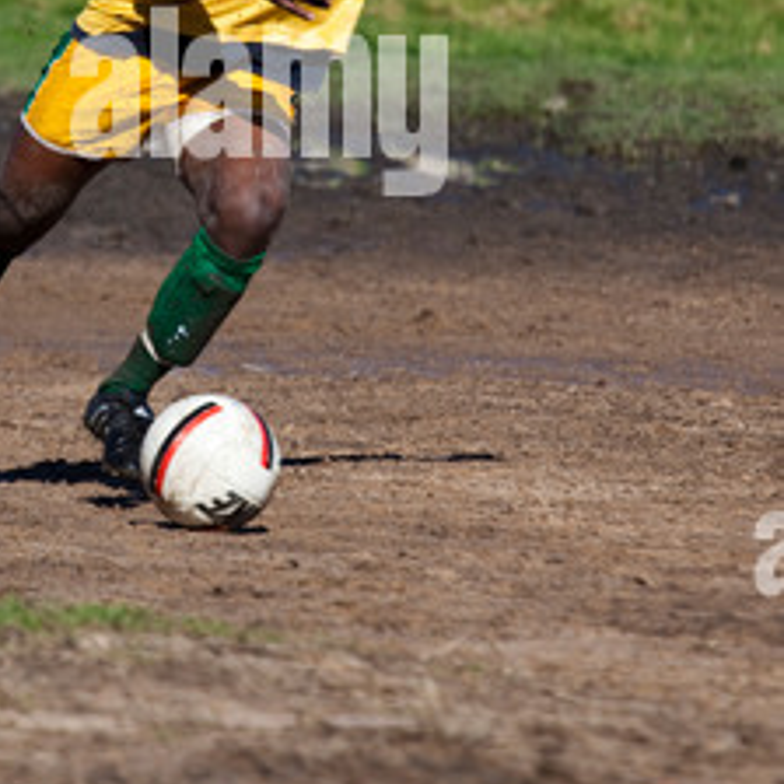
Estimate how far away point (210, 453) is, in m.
13.680
